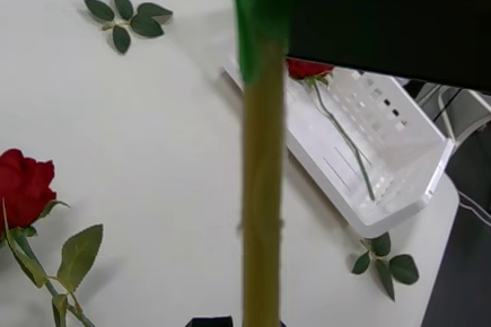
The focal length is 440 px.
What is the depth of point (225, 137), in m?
0.62
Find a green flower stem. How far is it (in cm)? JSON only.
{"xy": [24, 244], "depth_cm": 34.9}
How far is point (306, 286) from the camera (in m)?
0.55
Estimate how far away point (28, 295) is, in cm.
36.4
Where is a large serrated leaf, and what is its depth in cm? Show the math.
Position in the image: (77, 257)
Edges: (64, 286), (89, 228)
Size in pixels = √((89 - 64)² + (286 - 228)²) = 63 px
True size ≈ 4.8 cm
Depth = focal length × true size / size in pixels = 440 × 4.8 / 63 = 33.5 cm
